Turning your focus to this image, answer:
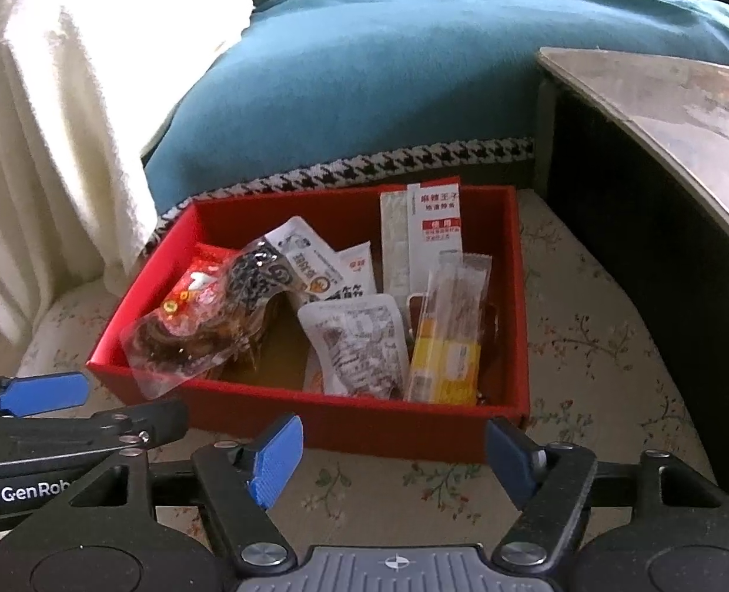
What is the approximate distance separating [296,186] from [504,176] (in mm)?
197

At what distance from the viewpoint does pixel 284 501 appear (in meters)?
0.251

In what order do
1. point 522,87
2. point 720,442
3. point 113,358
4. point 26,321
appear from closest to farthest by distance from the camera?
point 720,442 → point 113,358 → point 522,87 → point 26,321

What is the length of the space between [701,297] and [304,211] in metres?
0.300

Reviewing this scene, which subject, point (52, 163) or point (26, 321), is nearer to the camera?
point (52, 163)

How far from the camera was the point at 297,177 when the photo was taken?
36.3 centimetres

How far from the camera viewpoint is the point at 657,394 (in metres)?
0.243

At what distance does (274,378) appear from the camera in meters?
0.311

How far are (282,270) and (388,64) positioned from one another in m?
0.194

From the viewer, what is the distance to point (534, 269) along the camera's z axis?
342mm

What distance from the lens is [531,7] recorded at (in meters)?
0.415

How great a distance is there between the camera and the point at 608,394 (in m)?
0.256

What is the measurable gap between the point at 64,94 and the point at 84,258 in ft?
0.678

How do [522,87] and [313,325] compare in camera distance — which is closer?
[313,325]

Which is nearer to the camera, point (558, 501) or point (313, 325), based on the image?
point (558, 501)

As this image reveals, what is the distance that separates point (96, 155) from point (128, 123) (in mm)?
45

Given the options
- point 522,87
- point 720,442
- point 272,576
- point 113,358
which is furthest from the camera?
point 522,87

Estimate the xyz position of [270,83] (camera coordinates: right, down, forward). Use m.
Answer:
(-0.082, -0.182, 0.339)

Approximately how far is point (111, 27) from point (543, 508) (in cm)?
42.7

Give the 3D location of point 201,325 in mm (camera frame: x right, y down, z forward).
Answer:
(-108, 19, 277)

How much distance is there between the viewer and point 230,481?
77 millimetres

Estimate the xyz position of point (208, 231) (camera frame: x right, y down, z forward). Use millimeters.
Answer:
(-149, -62, 398)

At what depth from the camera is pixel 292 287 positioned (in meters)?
0.304
